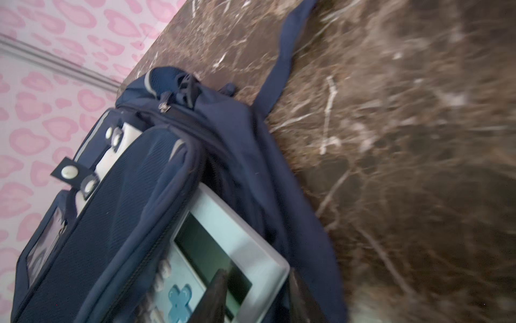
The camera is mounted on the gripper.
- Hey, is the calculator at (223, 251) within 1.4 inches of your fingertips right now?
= yes
